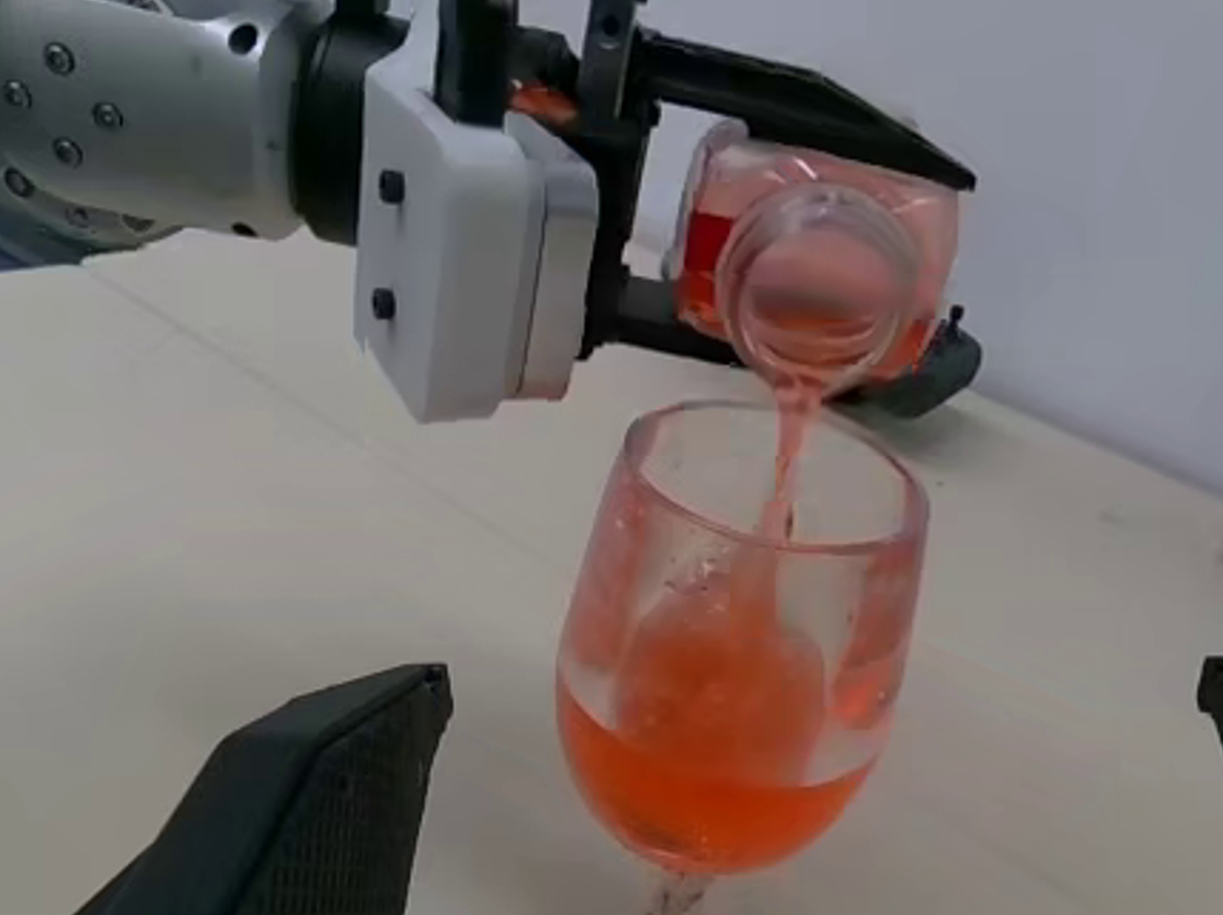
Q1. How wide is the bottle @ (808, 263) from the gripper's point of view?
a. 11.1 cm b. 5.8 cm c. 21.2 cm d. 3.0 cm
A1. b. 5.8 cm

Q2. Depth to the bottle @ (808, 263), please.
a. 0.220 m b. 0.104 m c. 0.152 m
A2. a. 0.220 m

